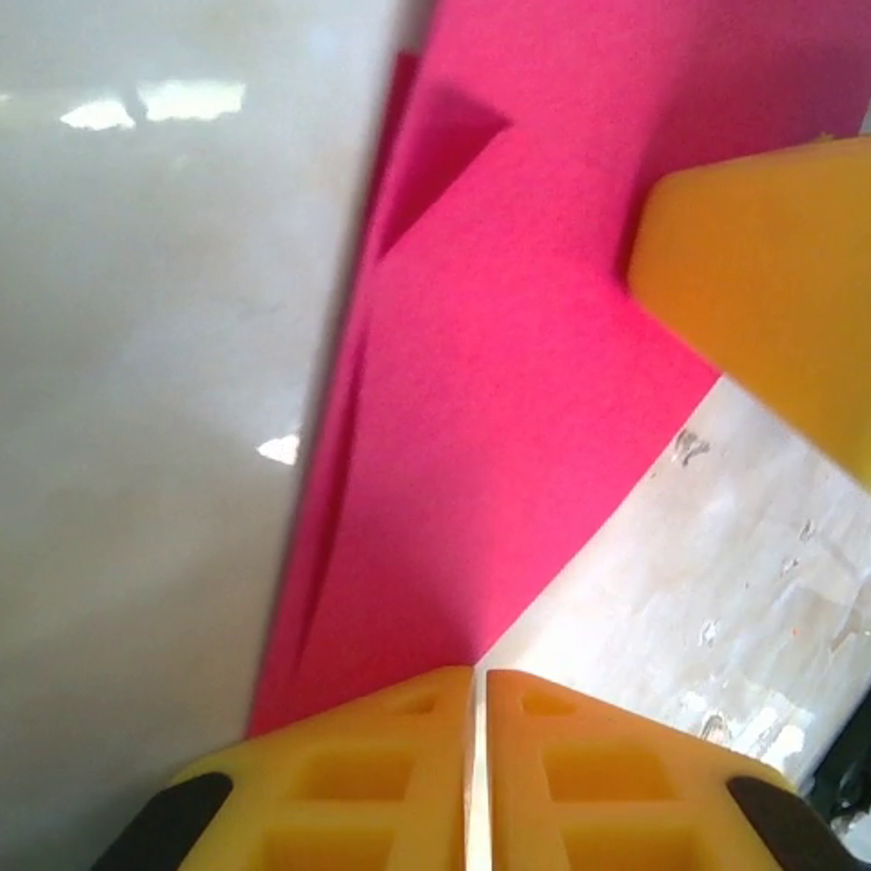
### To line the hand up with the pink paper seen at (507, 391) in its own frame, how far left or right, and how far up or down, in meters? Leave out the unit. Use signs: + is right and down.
[0.003, -0.042]

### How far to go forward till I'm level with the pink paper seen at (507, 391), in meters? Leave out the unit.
0.006

